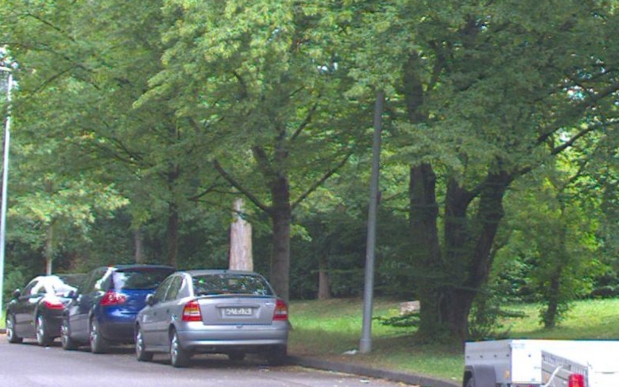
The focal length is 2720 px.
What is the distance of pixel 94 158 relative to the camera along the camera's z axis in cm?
5624

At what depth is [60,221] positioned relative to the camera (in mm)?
74675

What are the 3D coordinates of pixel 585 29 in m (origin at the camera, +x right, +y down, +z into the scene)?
(4.12, -2.43, 40.64)

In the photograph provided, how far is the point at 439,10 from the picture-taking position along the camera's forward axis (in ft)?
119

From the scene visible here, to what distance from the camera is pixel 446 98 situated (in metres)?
41.0

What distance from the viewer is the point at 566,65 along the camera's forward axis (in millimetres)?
37084

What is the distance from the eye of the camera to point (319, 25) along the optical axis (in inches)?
1407

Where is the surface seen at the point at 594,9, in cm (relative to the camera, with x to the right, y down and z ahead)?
(361, -231, 3443)

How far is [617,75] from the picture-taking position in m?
39.0

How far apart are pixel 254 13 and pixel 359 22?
1.50m

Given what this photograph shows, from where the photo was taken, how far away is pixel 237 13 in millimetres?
36221

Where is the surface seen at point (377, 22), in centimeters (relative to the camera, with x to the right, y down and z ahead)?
(91, -228, 3674)

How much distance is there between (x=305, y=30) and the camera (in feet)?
117
